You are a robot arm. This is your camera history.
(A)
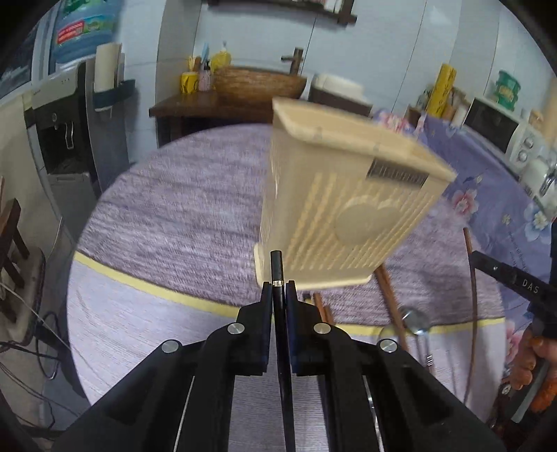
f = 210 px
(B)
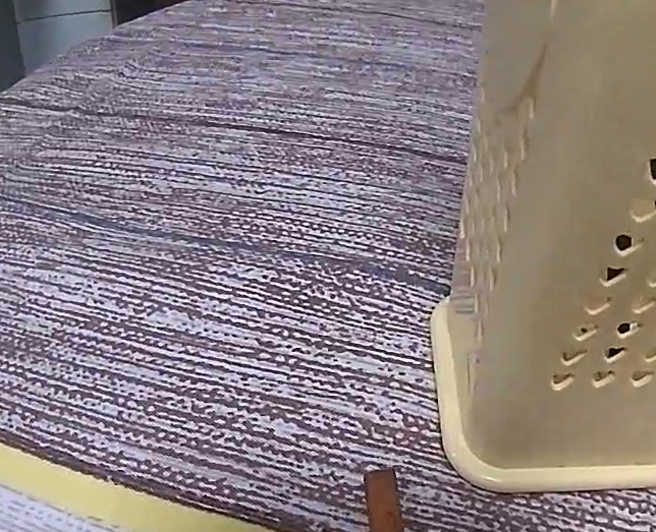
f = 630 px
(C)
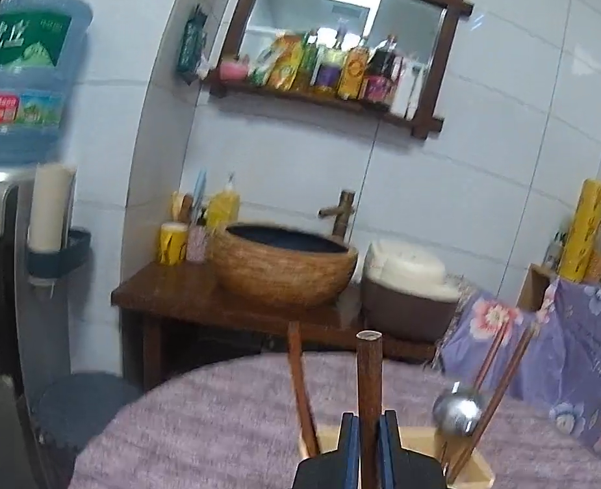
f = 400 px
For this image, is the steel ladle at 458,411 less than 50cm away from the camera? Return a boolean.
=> True
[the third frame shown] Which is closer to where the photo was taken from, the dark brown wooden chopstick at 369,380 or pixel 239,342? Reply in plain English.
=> Going with the dark brown wooden chopstick at 369,380.
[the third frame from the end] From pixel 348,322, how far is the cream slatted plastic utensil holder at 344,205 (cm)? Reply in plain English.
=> ~12.6cm
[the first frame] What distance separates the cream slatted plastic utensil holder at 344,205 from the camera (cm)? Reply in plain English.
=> About 13.0cm from the camera.
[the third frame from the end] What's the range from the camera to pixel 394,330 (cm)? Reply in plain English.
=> 18.9cm from the camera.
